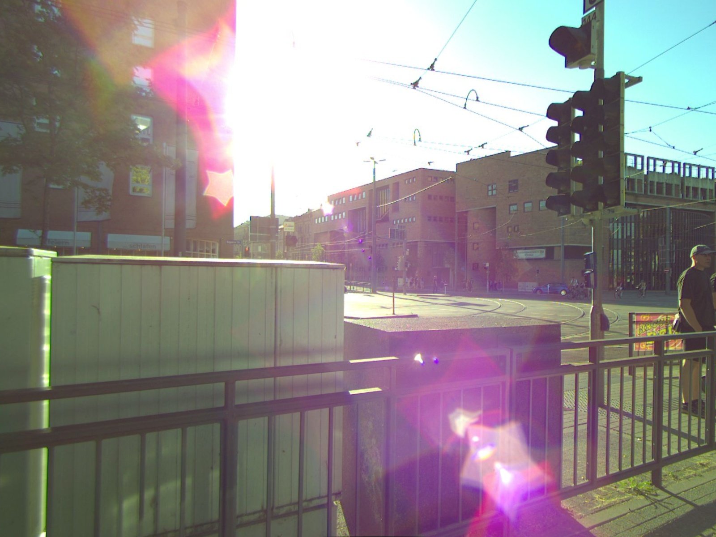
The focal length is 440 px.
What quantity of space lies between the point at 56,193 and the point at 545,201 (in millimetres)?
26348

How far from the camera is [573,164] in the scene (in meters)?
5.30

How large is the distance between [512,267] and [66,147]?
2239 inches

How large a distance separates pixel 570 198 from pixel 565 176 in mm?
251

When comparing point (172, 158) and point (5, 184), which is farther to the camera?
point (5, 184)

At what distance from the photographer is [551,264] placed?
6208 centimetres

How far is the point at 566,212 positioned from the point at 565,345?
586 cm

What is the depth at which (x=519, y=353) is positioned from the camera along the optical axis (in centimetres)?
878

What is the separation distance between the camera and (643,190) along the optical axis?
6616 centimetres

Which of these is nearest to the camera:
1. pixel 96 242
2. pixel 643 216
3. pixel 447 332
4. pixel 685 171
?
pixel 447 332

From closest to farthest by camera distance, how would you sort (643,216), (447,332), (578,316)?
(447,332) < (578,316) < (643,216)

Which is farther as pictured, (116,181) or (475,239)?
(475,239)

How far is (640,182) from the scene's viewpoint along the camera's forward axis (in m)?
65.8

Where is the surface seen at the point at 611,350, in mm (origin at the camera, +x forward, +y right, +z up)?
(9178, 5448, -1693)

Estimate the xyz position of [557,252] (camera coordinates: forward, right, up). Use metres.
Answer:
(61.86, 28.69, 2.17)

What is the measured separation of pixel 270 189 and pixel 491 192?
1874 inches

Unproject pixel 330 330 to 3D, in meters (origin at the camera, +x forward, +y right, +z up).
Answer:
(12.61, -0.77, -1.69)

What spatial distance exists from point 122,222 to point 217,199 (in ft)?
17.4

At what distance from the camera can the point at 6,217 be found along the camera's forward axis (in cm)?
2324

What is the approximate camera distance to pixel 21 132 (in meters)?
11.7

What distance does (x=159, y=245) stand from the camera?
21.9 metres

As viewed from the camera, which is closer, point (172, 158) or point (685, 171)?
point (172, 158)

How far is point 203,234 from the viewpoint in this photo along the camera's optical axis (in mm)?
27453
